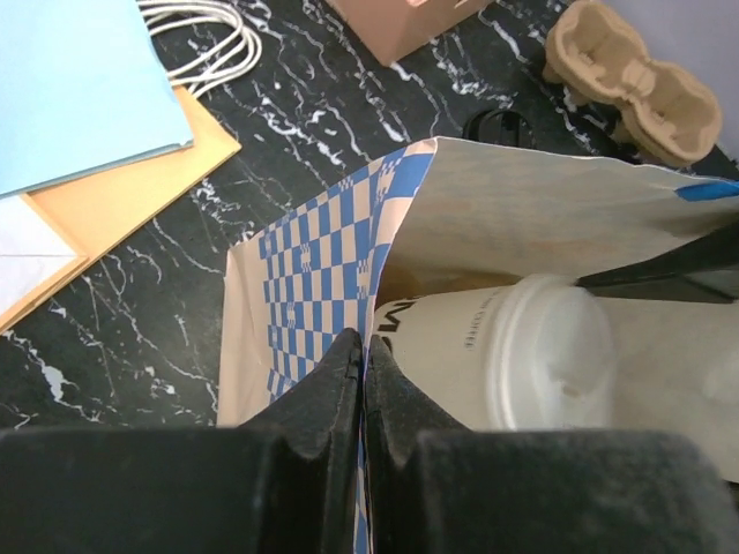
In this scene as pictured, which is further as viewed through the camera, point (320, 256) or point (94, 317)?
point (94, 317)

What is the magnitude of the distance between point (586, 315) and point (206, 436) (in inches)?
9.08

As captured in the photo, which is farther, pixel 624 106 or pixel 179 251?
pixel 624 106

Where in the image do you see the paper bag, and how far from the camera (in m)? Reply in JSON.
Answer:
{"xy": [316, 261], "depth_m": 0.182}

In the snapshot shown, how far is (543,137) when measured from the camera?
55.6 cm

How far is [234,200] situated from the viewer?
0.45 m

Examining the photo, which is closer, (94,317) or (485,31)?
(94,317)

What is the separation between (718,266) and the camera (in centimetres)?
17.8

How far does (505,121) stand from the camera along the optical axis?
52.5 cm

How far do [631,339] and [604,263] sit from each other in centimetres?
4.6

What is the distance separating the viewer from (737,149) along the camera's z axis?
2.113 ft

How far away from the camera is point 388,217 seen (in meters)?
0.13

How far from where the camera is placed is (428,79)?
0.53m

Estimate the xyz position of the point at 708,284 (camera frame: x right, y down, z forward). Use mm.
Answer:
(134, 3, 195)

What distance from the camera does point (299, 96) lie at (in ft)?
1.60

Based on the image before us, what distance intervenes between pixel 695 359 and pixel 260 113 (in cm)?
40.3

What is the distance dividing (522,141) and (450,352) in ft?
1.19

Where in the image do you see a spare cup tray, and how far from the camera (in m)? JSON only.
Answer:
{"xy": [633, 87], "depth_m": 0.531}

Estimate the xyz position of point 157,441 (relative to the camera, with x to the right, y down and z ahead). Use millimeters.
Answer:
(-14, 11, 33)
